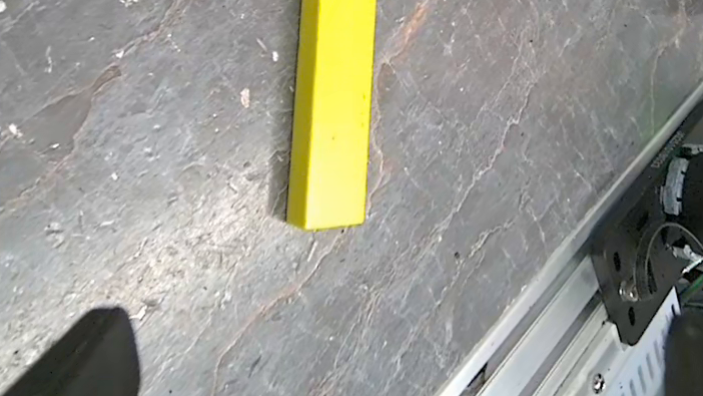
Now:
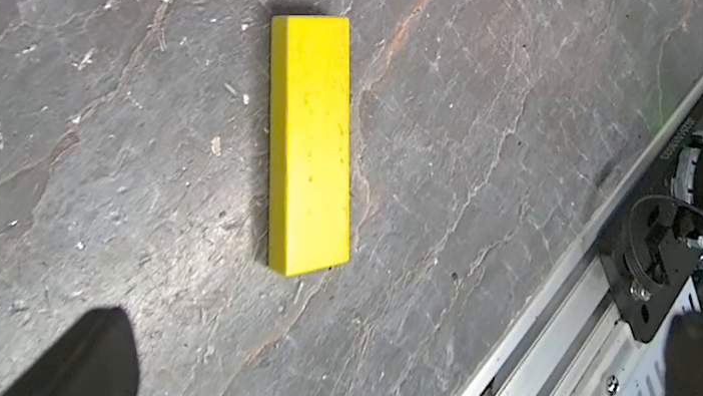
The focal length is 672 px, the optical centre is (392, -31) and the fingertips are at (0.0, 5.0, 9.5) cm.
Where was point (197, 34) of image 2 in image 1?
out of view
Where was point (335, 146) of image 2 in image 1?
[357, 110]
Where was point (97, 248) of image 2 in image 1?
[130, 181]
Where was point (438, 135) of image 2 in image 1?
[448, 116]
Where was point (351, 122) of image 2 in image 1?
[372, 90]
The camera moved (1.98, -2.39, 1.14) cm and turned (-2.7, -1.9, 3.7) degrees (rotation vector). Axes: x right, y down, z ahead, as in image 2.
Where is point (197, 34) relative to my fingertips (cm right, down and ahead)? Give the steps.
Same point in image 1: out of view, so can't triangulate
Depth by eye ≈ 24.3 cm
Right of the camera ≈ -7.0 cm
Down from the camera ≈ 2.2 cm
From the fingertips = (right, down, depth) - fingertips = (-7.0, 2.2, 24.3) - (0.0, 5.0, 9.5) = (-7.0, -2.8, 14.8) cm
Would closing now pinch that exact spot? no
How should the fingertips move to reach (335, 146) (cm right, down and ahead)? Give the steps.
Same point in image 1: (357, 110)
Lens distortion: small
Without the rotation = (357, 110) rotated by (2.7, 1.9, -3.7) degrees = (388, 78)
Parallax in y = 78 - 146 = -68 px
Pixels from centre = 78 - (-31) = 109 px
Depth = (focal length × move down - pixels from centre × move ahead) / parallax = (672 × (-2.39) - 109 × 1.14) / (-68) = (-1606.08 - 124.26) / (-68) = -1730.34 / (-68) = 25.4 cm
Right of the camera ≈ -2.1 cm
Down from the camera ≈ 6.3 cm
From the fingertips = (right, down, depth) - fingertips = (-2.1, 6.3, 25.4) - (0.0, 5.0, 9.5) = (-2.1, 1.3, 15.9) cm
Would closing now pinch that exact spot? no
